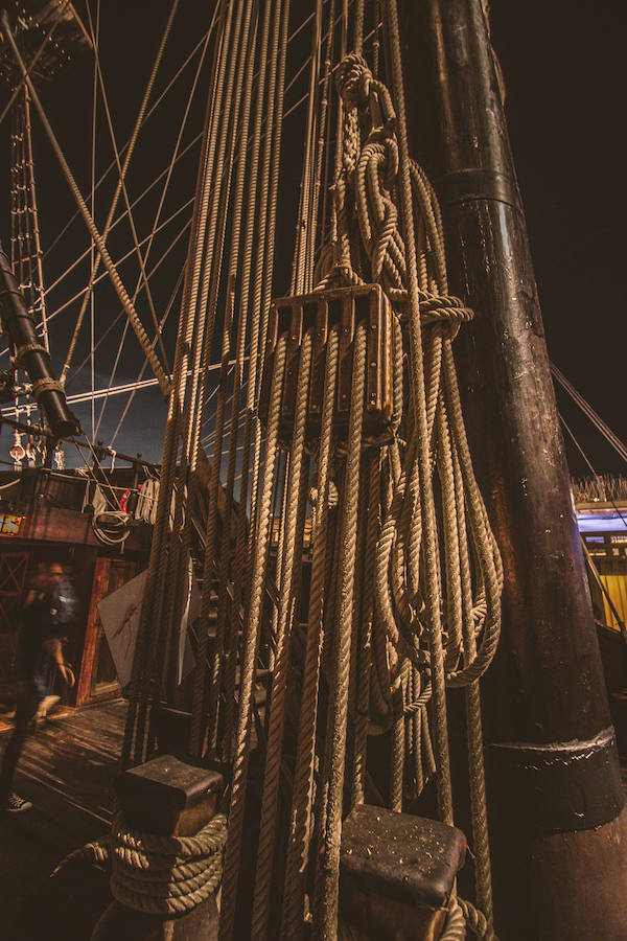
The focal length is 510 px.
The coiled rope seen at (159, 866) — depth (inches)?
around 45.1 in
The wooden block seen at (168, 796) less wide than 4 in?
no
Please estimate the real-world length of the coiled rope seen at (159, 866), taking its longest visible dimension. [inches]
around 14.8 in
